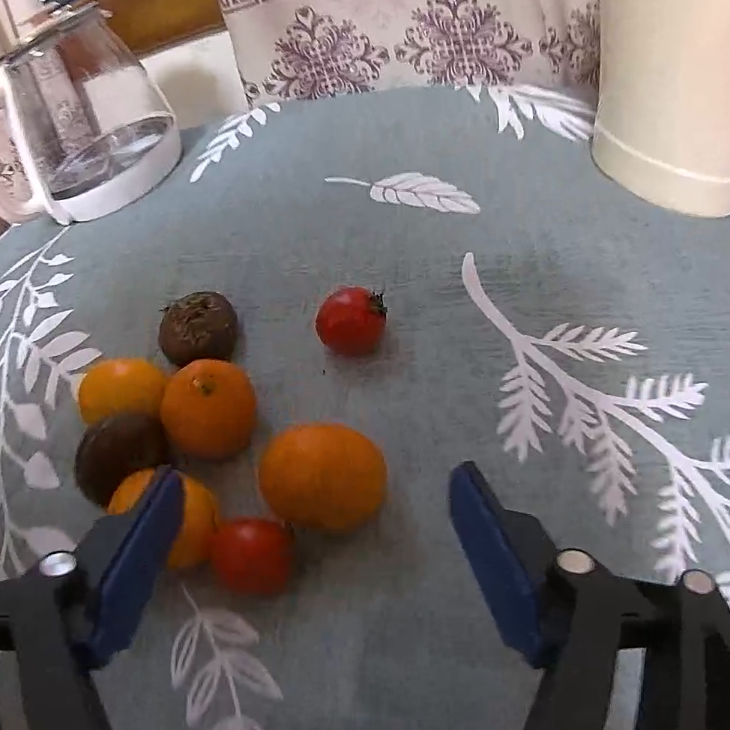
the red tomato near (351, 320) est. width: 2.9cm
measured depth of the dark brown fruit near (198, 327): 21.0cm
